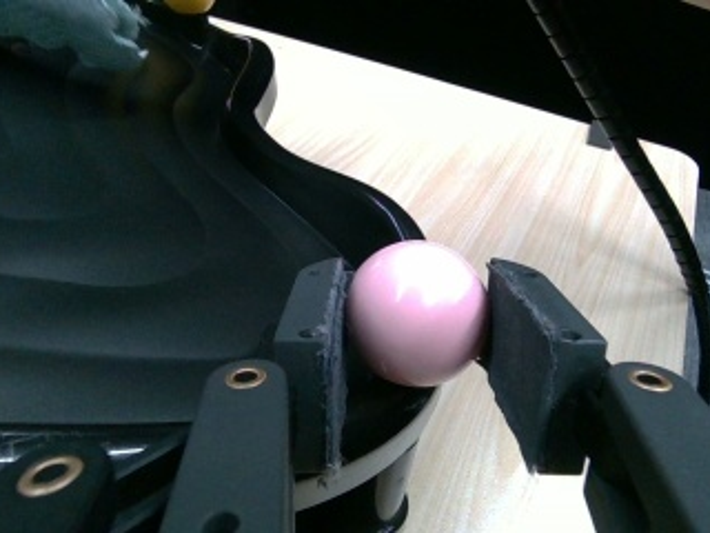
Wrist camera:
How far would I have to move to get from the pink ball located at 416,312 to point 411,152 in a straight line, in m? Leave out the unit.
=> 0.322
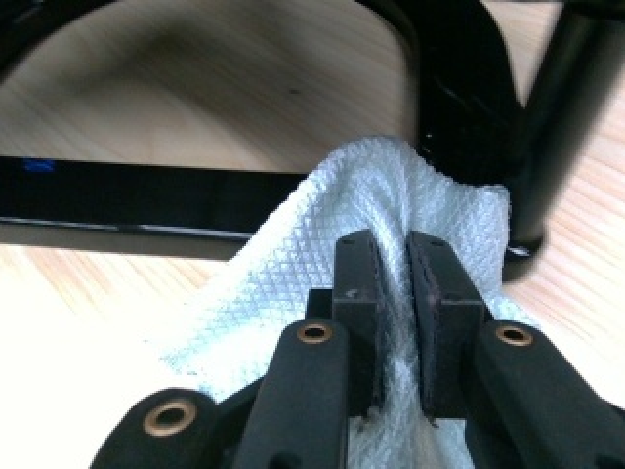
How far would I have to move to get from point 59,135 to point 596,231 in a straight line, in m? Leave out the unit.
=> 0.207
